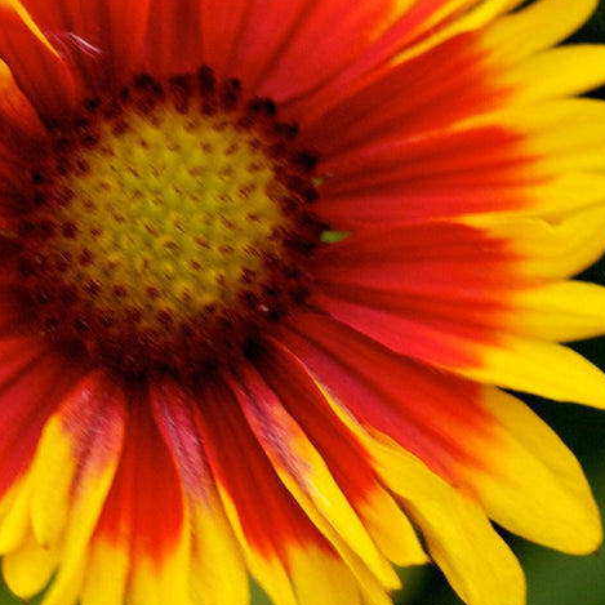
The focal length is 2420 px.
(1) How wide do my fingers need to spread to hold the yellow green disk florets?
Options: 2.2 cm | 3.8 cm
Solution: 2.2 cm
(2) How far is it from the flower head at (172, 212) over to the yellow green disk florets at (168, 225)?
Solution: 0.1 cm
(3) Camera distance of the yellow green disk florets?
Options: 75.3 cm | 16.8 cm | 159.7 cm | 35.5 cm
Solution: 16.8 cm
